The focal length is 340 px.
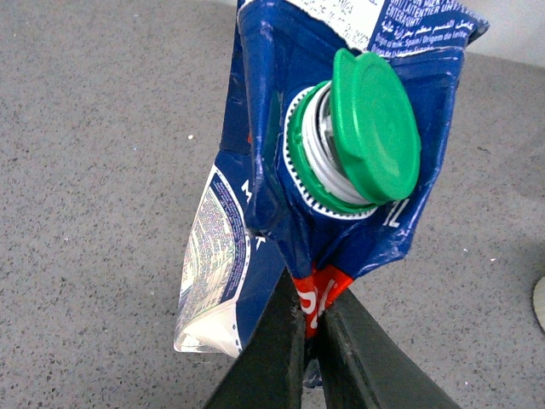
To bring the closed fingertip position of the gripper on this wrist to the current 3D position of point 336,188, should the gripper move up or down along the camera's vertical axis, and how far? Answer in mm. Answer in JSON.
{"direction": "up", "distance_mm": 23}

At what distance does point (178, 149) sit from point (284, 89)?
26.2cm

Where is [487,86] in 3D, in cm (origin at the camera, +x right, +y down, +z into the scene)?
(28.0, -16.1, 43.9)

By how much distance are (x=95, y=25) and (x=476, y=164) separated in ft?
1.52

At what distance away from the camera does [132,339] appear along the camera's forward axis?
0.23 m

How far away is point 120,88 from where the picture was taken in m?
0.35

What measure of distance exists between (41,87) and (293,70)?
36.3cm

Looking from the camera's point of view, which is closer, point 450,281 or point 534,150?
point 450,281

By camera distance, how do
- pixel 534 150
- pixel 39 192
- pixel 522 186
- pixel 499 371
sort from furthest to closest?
pixel 534 150 → pixel 522 186 → pixel 39 192 → pixel 499 371

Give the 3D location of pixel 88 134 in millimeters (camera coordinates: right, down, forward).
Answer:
(-171, -71, 316)

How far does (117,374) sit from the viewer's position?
21.9 cm

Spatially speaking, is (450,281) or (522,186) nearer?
(450,281)

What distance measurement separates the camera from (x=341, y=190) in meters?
0.07

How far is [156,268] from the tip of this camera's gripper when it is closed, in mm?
187

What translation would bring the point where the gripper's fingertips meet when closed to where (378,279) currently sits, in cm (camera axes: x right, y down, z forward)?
(7.6, 3.9, 17.5)

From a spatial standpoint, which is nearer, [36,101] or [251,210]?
[251,210]

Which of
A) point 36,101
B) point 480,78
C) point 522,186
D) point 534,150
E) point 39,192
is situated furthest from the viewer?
point 480,78

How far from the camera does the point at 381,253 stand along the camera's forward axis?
74 mm

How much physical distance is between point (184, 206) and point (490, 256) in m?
0.28

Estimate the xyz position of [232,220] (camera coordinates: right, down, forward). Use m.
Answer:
(-0.017, 0.005, 0.151)

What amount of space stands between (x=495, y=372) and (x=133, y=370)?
0.26m

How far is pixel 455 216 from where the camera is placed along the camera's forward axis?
32.2cm

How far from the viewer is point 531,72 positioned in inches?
18.44

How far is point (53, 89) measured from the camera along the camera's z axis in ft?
1.11

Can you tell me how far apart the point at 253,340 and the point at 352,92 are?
5.2cm

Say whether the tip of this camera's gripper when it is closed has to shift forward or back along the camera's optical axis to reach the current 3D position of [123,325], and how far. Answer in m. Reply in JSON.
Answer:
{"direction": "forward", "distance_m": 0.133}

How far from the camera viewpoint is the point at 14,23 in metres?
0.39
